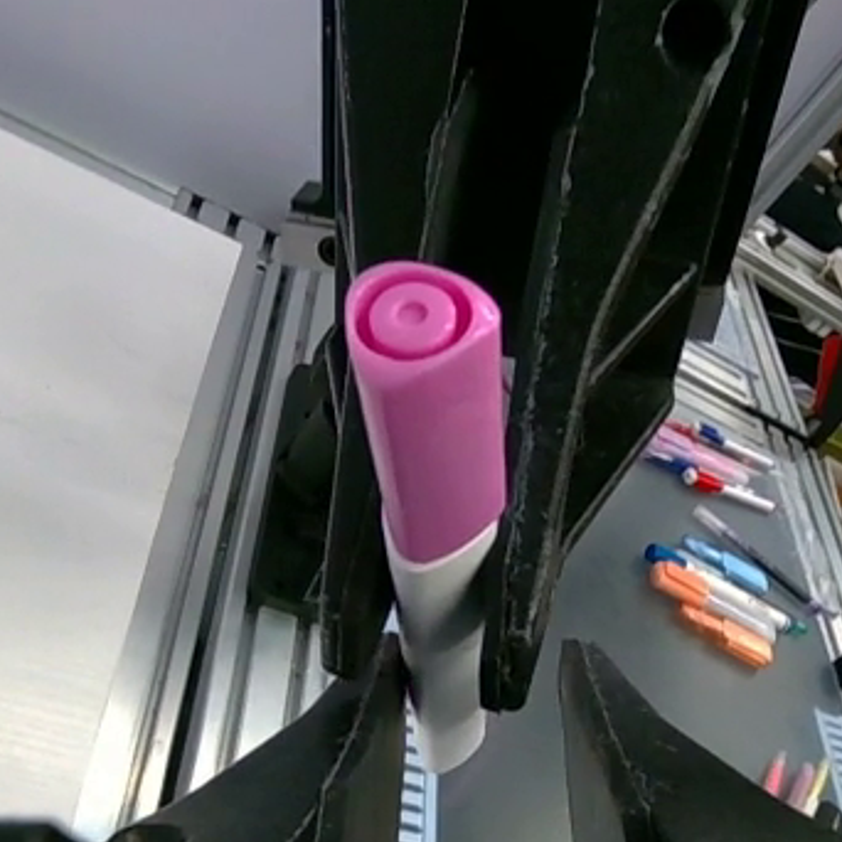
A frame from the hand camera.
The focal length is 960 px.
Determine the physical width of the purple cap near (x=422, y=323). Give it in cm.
1.1 cm wide.
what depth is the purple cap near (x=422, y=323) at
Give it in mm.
I'd say 73 mm.
